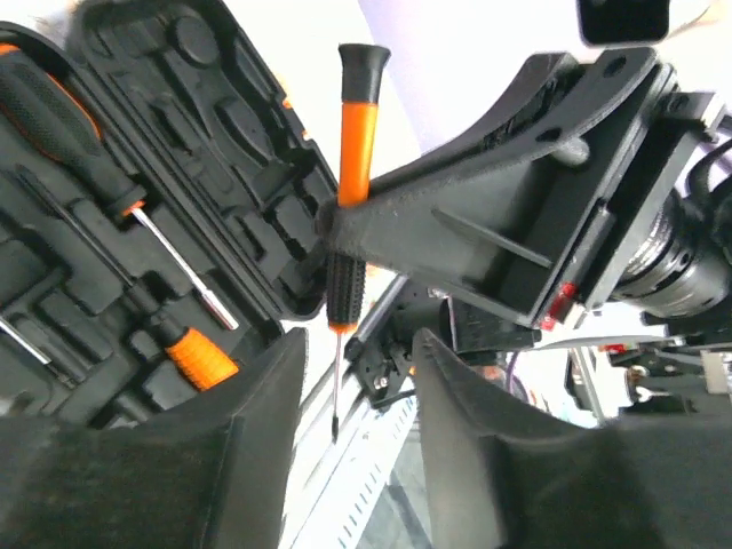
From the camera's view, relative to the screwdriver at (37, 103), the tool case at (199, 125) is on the right.
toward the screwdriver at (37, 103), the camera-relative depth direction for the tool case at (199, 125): closer
